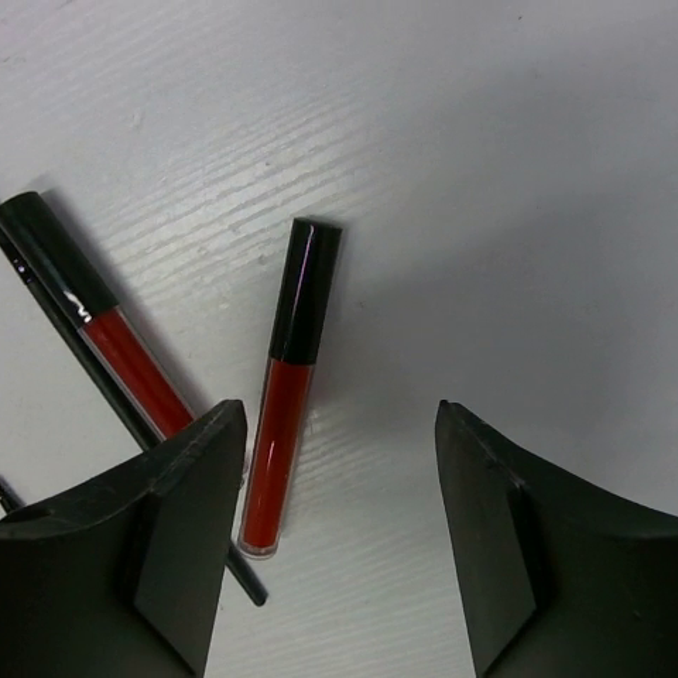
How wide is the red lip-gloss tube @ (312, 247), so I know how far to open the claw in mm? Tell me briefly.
Approximately 12 mm.
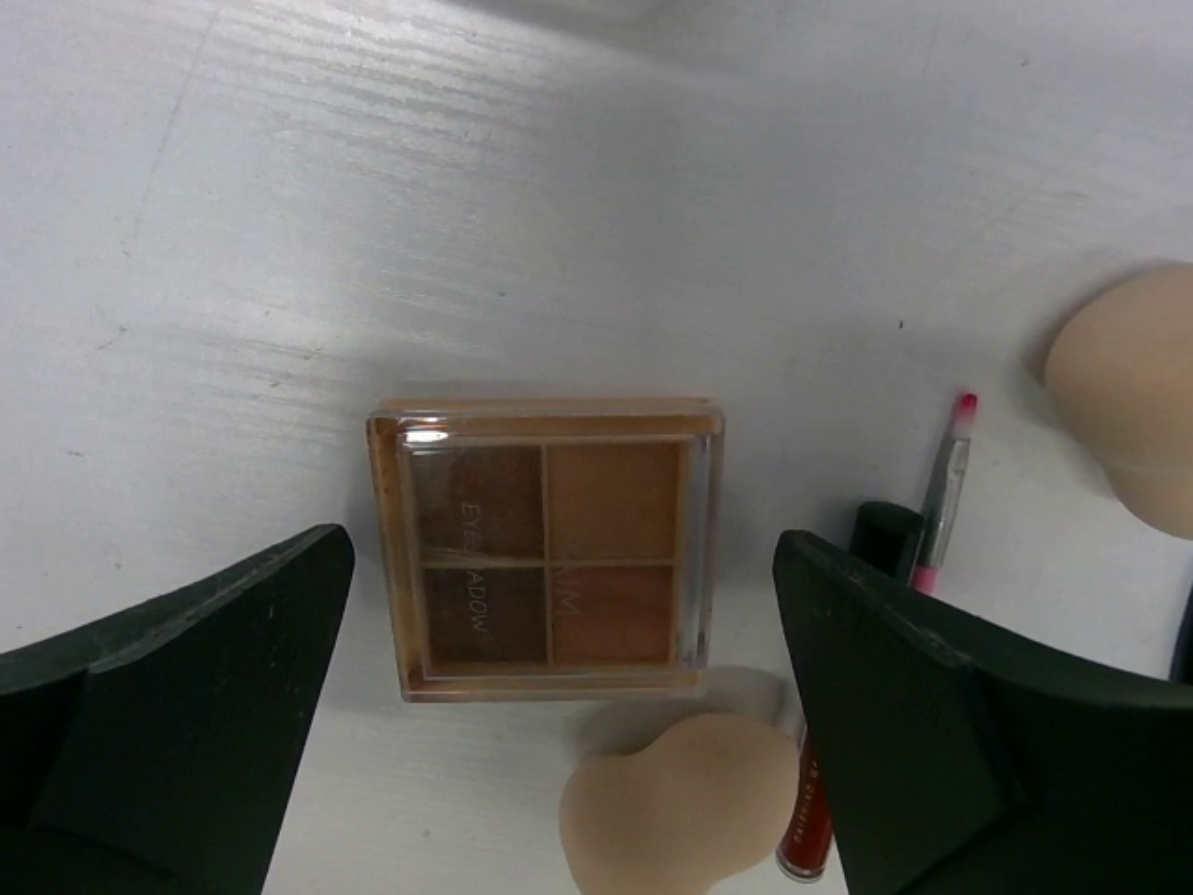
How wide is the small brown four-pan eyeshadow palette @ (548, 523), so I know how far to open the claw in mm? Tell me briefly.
Approximately 67 mm.
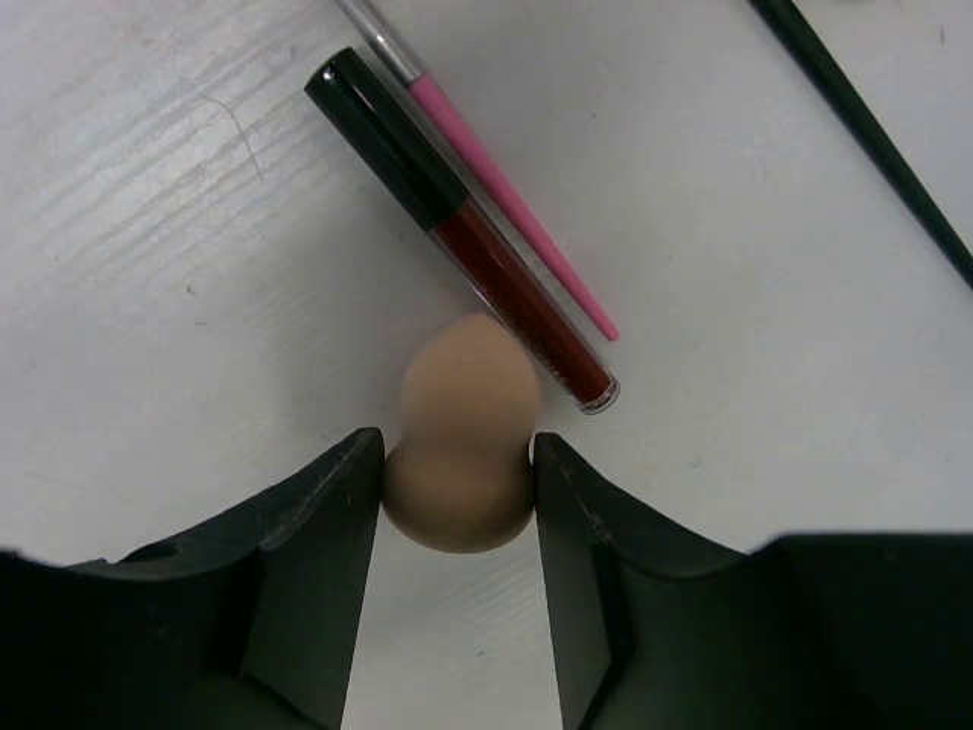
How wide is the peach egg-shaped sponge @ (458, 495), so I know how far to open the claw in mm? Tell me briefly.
Approximately 29 mm.
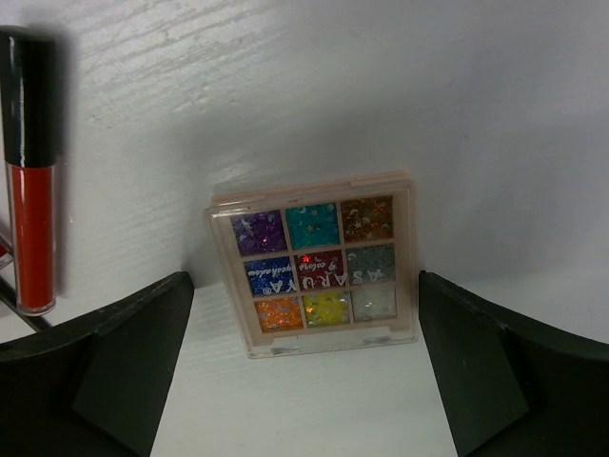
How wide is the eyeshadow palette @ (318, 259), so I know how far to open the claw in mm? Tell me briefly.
Approximately 72 mm.
